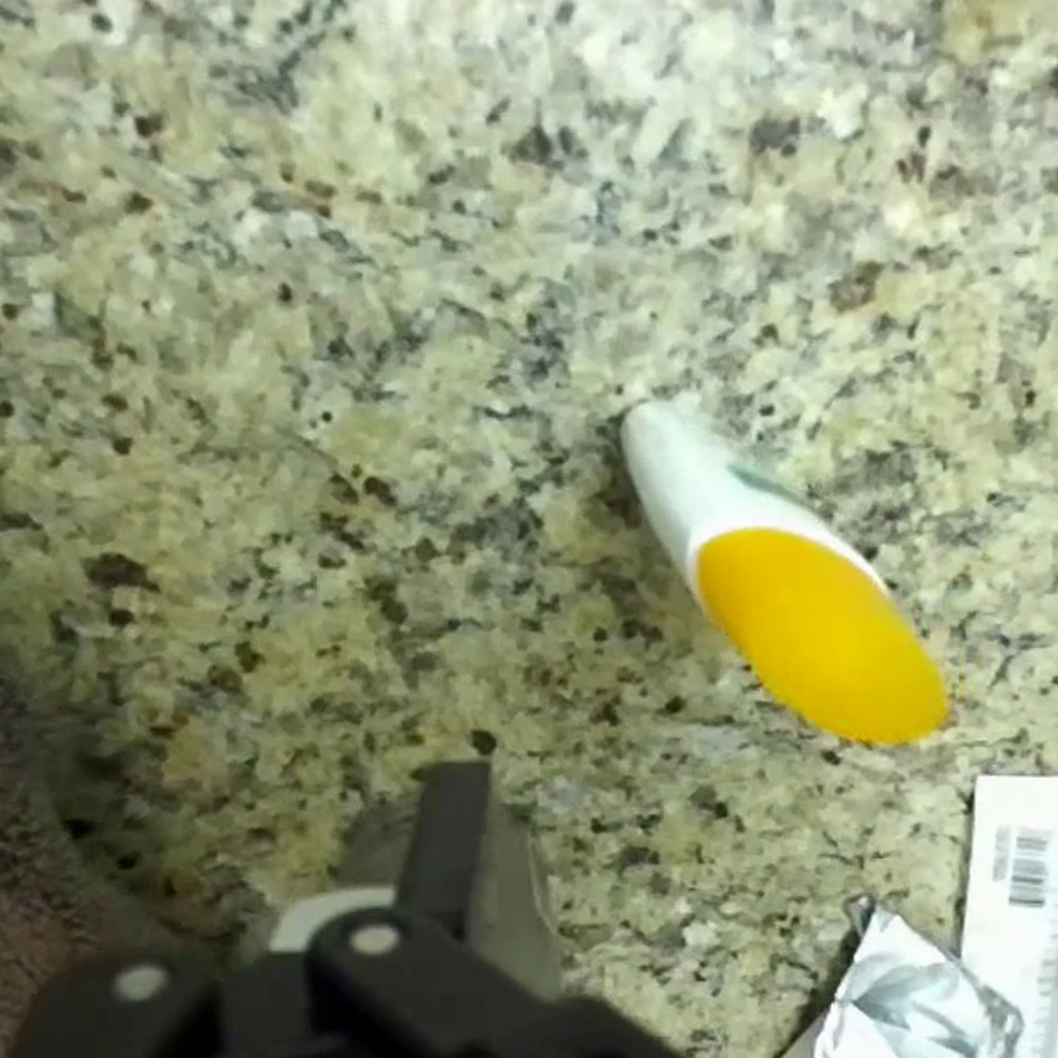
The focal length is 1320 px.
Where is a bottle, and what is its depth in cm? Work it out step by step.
Position in the image: (785, 587)
Opposite edges: (716, 622), (832, 531)
Size in pixels = sqrt((832 - 716)^2 + (622 - 531)^2) = 147 px
Actual size ≈ 2.4 cm
Distance = focal length * actual size / size in pixels = 1320 * 2.4 / 147 = 21.6 cm
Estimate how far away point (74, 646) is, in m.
0.298
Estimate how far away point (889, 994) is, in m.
0.356
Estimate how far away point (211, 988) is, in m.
0.109
